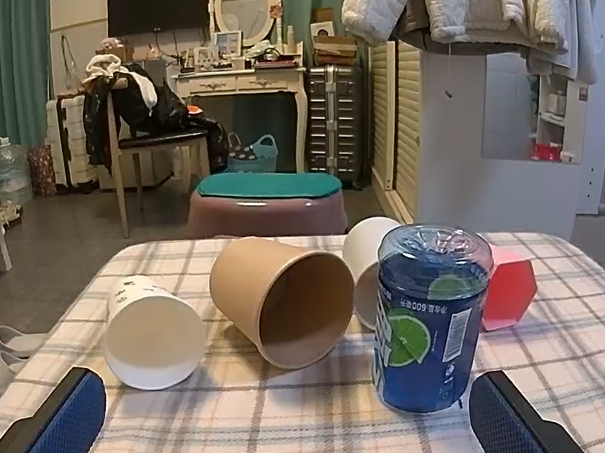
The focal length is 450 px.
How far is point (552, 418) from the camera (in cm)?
24.4
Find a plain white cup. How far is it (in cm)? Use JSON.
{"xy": [156, 337], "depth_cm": 29.5}
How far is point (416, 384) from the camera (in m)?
0.26
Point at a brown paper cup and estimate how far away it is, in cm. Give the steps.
Position in the image: (288, 298)
Edge pixels: (210, 290), (349, 320)
Size in the image = √((349 - 210)² + (320 - 290)²) = 142 px
Physical size ≈ 11.1 cm
Depth = focal length · physical size / size in the image = 450 · 11.1 / 142 = 35.2 cm
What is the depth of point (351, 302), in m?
0.34
